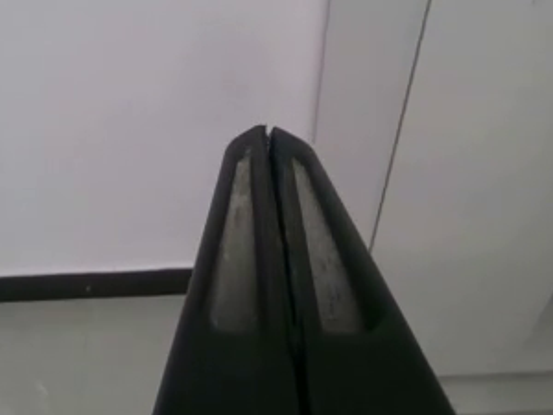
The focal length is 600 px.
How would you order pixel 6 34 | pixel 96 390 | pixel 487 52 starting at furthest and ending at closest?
pixel 96 390 → pixel 6 34 → pixel 487 52

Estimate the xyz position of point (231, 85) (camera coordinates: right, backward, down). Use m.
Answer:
(-0.056, -0.708, -0.144)

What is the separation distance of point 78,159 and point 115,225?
129mm

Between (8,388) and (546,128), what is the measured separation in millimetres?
754

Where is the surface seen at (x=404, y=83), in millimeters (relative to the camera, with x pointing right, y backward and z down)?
(91, -445, -90)

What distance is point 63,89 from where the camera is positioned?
2.223 ft

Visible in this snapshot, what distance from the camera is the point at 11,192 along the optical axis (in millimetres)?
772

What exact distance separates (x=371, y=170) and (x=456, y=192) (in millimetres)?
73

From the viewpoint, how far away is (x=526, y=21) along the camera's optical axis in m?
0.420

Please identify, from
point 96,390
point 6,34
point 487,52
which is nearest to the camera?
point 487,52

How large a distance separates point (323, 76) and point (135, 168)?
272mm

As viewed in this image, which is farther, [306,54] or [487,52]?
[306,54]

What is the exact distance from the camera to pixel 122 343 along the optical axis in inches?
35.31

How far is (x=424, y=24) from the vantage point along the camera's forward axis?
0.407 m

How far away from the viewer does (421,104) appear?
45.6 cm

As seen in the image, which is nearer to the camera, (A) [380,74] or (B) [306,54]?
(A) [380,74]

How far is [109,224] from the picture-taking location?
0.839m

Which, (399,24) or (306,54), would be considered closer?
(399,24)

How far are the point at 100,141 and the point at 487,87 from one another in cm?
46.9

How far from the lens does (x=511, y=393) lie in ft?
2.958

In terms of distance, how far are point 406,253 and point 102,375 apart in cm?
50.5

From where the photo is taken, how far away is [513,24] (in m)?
0.421

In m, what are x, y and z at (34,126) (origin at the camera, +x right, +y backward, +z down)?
(-0.297, -0.706, -0.098)
